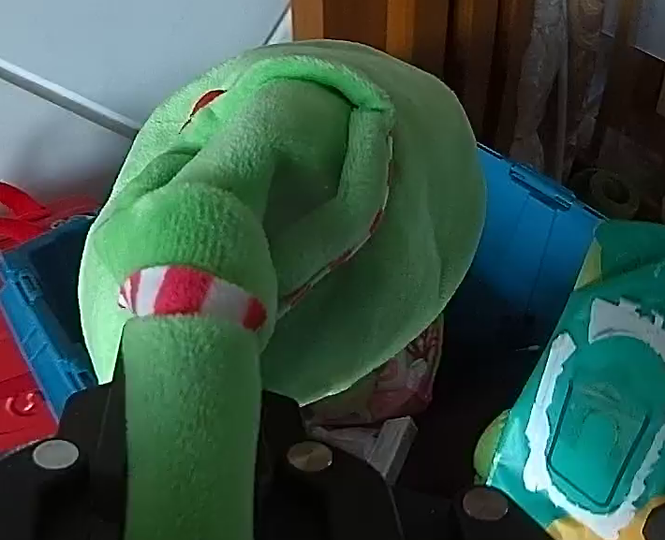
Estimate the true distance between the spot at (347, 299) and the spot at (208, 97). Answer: 0.062 m
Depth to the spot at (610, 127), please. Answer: 1.394 m
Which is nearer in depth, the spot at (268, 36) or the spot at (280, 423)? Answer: The spot at (280, 423)
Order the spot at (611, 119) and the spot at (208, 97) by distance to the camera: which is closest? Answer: The spot at (208, 97)
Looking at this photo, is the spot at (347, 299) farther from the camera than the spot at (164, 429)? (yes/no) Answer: Yes
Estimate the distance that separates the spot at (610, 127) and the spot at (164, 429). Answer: 1.581 m
